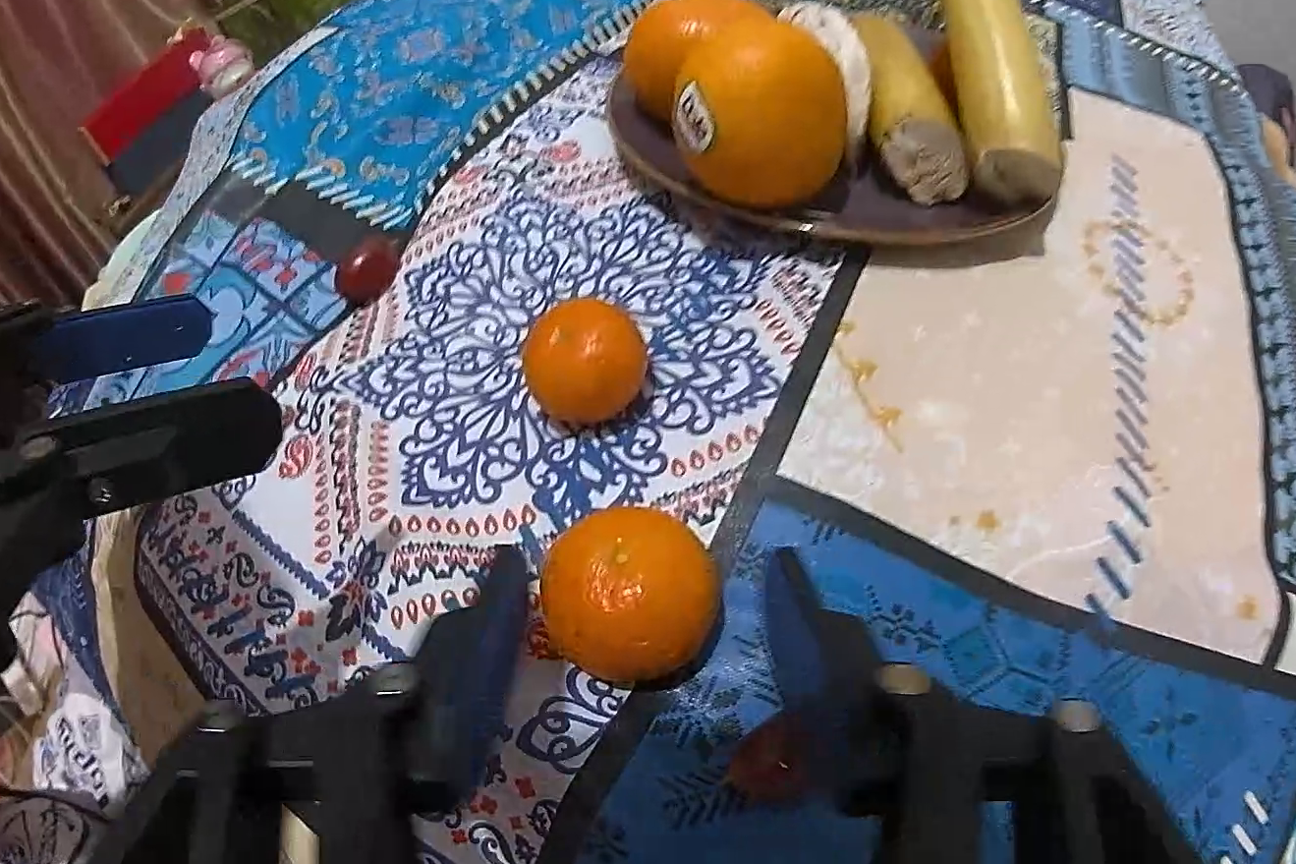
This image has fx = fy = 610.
1. After mirroring the image left-to-right, is the patterned cloth located at (1034, 395) on the right or left side?
left
2. If the patterned cloth located at (1034, 395) were pushed to the left in the image, would it end up nearer the photo's centre?
yes
